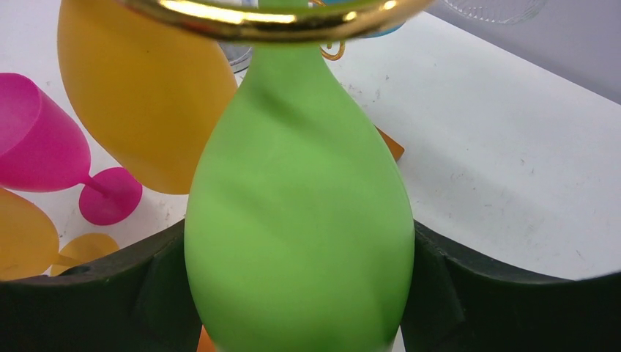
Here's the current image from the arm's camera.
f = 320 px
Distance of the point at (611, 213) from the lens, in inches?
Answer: Roughly 14.8 in
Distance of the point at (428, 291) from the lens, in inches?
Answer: Roughly 3.9 in
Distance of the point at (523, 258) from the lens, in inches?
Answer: Roughly 13.9 in
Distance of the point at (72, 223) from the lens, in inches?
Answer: Roughly 14.5 in
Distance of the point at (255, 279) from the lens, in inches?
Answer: Roughly 2.9 in
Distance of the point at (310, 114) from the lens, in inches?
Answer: Roughly 2.9 in
